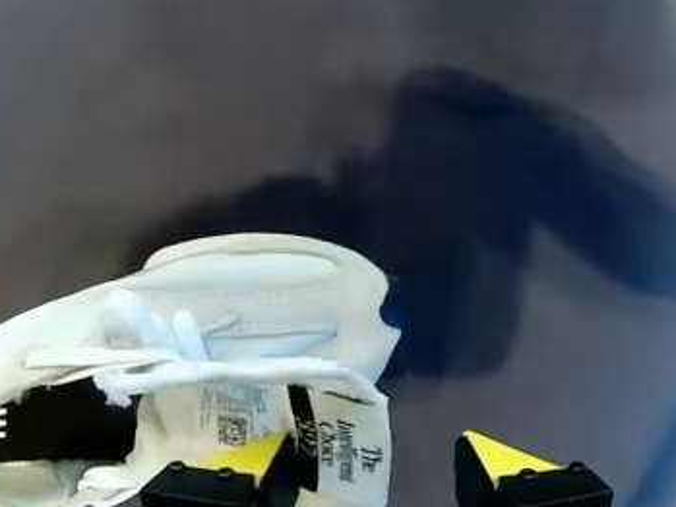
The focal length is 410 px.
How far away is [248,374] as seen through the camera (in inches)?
4.00

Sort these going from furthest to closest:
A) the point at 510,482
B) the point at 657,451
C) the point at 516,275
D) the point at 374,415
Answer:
the point at 657,451 > the point at 516,275 > the point at 374,415 > the point at 510,482

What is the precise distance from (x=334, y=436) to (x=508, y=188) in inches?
7.55

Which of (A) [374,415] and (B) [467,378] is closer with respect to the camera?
(A) [374,415]

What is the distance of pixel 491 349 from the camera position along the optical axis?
0.765 ft

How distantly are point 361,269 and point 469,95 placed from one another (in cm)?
14.3

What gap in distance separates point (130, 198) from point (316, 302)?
0.120 metres

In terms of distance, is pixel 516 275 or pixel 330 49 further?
pixel 516 275

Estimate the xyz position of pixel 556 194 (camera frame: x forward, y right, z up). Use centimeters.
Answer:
(24.3, 14.5, 4.2)

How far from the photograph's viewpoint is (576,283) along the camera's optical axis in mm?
246

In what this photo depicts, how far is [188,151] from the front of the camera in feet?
0.657

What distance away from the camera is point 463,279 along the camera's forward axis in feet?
0.752

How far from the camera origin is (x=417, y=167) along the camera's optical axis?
0.224m

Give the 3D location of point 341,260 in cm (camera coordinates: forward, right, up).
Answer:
(16.6, 0.2, -0.3)

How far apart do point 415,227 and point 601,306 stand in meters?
0.160

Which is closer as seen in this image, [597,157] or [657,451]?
[597,157]

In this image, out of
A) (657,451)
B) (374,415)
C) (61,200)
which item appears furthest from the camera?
(657,451)

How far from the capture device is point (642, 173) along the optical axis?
0.862 ft

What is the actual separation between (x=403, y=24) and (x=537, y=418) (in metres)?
0.276

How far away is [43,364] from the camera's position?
100mm

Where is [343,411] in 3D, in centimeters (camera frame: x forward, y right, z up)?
(10.6, 0.1, -4.3)

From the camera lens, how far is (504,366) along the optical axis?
9.25 inches

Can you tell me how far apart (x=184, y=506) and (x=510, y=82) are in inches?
10.94
